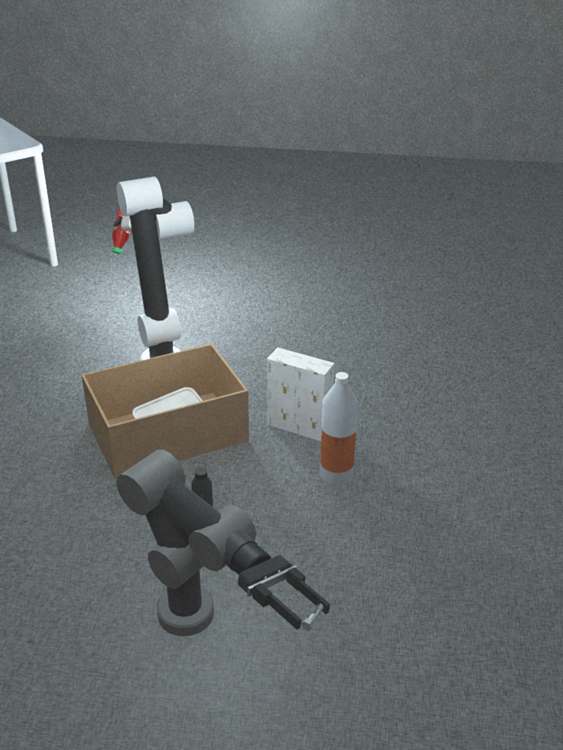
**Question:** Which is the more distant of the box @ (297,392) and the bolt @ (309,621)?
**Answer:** box

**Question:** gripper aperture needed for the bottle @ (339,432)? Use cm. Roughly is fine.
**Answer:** 8

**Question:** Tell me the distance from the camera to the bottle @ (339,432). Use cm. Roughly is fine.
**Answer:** 214

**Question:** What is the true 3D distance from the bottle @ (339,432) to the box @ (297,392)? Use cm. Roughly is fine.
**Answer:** 24

